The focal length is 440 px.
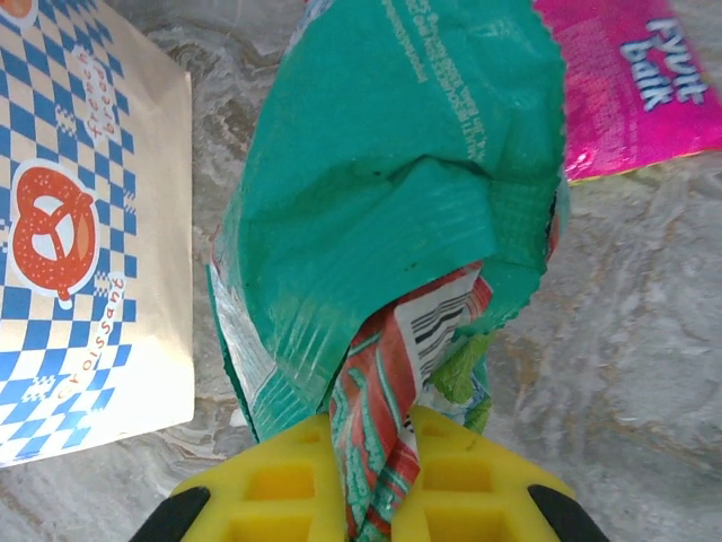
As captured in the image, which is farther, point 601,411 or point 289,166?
point 601,411

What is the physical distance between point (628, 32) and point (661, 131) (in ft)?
0.20

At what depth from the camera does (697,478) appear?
0.845 ft

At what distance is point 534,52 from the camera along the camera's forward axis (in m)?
0.07

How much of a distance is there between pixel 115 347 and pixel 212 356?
0.11 m

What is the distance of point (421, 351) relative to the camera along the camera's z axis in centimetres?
6.8

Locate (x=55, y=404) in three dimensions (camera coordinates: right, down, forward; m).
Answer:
(-0.137, 0.060, 0.195)

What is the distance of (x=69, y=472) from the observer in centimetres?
33.7

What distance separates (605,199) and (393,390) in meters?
0.28

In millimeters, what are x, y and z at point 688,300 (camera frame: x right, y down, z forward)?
(203, 18, 272)

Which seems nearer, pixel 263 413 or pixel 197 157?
pixel 263 413

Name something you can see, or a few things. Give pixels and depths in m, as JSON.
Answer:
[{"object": "magenta packet", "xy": [632, 79], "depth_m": 0.247}, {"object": "crumpled teal-and-white foil packet", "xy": [395, 169], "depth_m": 0.067}]

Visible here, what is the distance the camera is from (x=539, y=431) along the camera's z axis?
10.93 inches

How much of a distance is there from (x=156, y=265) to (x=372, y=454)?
240 millimetres

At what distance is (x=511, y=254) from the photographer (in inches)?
2.89

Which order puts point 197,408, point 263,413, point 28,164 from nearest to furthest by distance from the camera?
1. point 263,413
2. point 28,164
3. point 197,408

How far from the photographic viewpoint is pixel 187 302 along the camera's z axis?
0.32 meters

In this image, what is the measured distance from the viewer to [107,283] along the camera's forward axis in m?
0.21
